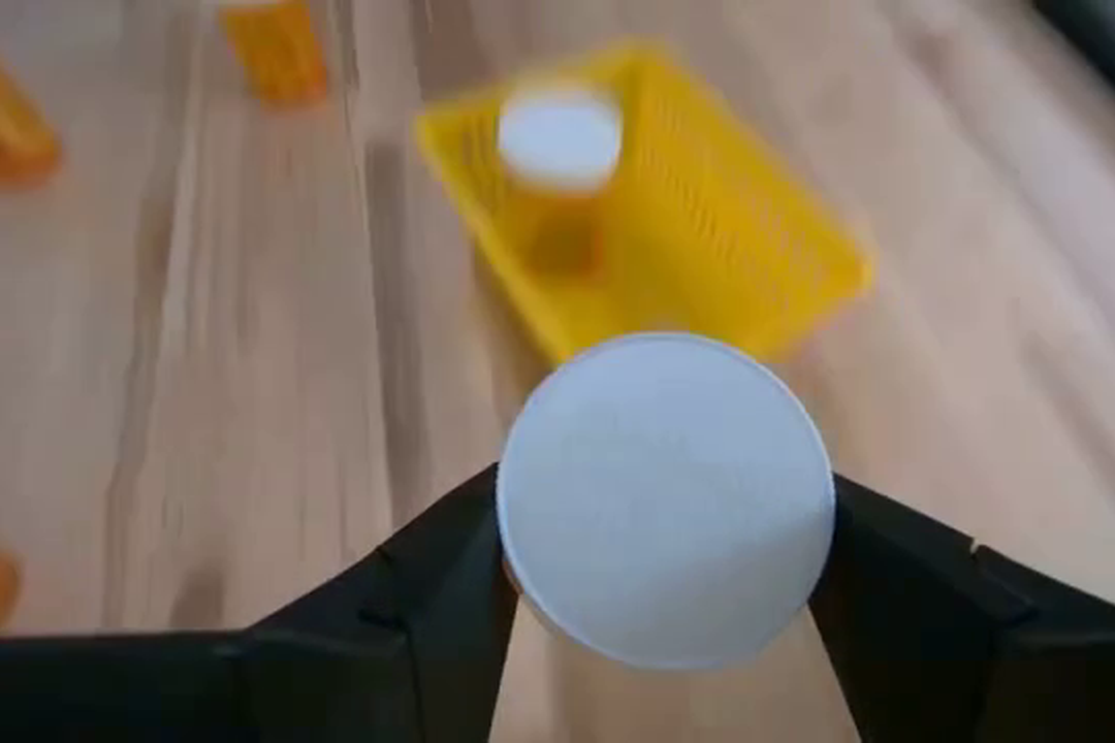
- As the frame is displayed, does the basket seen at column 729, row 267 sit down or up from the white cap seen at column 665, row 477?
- Up
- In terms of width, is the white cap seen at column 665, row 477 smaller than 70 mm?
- Yes
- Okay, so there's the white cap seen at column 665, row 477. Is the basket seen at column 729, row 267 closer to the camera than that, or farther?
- Farther
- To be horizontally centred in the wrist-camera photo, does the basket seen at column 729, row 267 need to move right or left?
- Left
